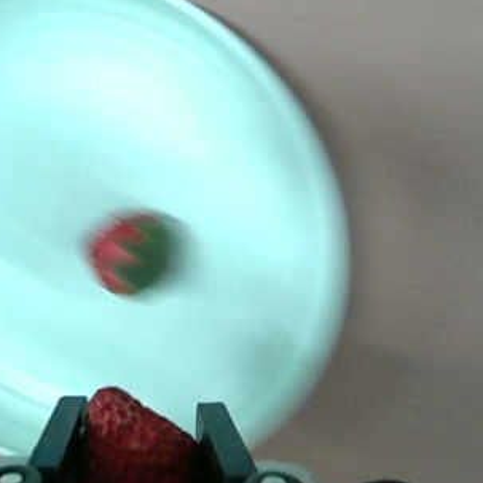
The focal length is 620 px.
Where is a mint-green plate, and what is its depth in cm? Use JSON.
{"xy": [24, 98], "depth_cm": 22.6}
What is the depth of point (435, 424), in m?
0.239
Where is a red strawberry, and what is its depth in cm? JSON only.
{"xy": [141, 479], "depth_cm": 13.3}
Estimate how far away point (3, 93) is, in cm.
22.7
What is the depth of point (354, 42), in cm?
20.1
